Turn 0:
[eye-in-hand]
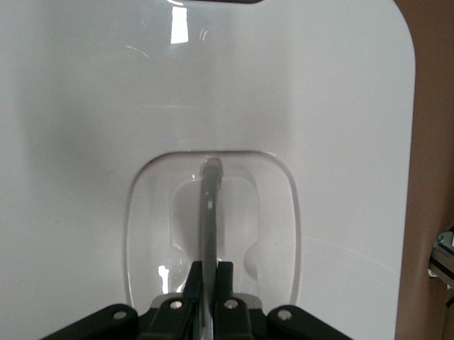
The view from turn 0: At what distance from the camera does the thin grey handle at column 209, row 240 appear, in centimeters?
15.2 centimetres.
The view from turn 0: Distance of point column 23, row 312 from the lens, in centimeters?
Around 17.6 centimetres.
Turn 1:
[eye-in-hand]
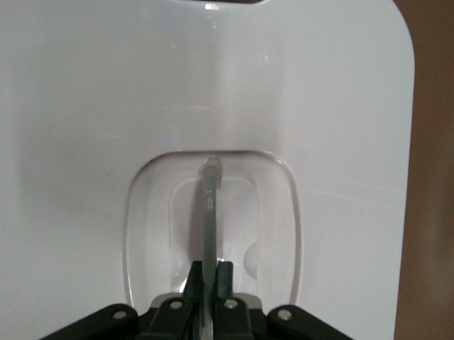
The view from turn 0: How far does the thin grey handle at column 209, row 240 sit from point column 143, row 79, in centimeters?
approx 8.5 centimetres
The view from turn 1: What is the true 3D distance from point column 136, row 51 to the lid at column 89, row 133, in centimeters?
That's roughly 4.8 centimetres.
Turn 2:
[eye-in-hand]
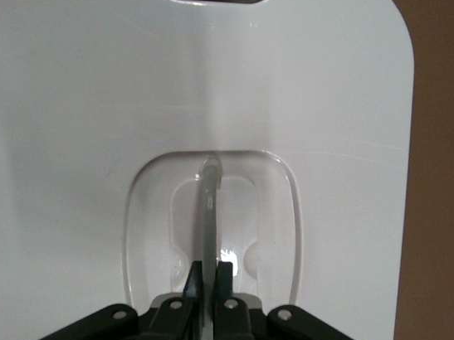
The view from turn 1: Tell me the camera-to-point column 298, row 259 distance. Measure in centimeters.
I'd estimate 18.7 centimetres.
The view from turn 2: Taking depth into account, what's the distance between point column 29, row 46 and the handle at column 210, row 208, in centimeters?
12.4 centimetres
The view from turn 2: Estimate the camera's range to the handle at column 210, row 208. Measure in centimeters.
Its depth is about 17.4 centimetres.
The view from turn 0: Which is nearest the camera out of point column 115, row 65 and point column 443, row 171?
Point column 115, row 65.
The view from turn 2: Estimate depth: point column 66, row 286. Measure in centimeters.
Somewhere near 18.4 centimetres.
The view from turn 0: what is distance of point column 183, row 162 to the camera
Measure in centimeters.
17.1 centimetres from the camera.
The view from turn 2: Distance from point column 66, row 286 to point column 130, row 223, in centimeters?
I'd say 5.1 centimetres.
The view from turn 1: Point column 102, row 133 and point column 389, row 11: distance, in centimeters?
About 16.2 centimetres apart.
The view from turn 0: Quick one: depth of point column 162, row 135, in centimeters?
Estimated at 16.6 centimetres.
